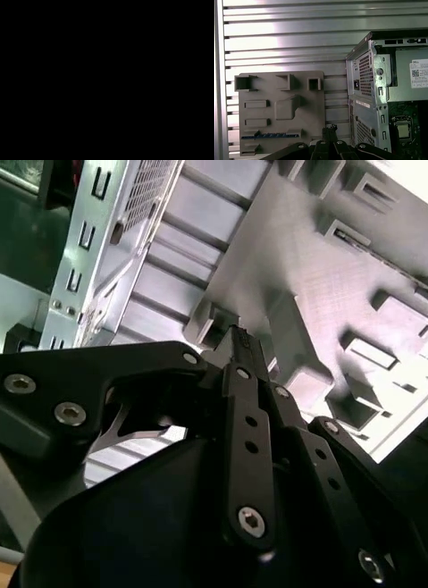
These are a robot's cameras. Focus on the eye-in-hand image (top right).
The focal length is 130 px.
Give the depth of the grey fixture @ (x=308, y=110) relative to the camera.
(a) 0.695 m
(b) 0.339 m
b
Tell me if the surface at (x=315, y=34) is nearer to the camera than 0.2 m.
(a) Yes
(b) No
b
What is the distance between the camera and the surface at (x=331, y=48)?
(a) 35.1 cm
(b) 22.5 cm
a
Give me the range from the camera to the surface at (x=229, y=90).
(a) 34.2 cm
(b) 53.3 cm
a
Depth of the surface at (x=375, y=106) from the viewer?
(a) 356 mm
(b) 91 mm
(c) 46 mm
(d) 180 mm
d
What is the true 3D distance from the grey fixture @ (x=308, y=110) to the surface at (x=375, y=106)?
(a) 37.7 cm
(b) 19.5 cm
b
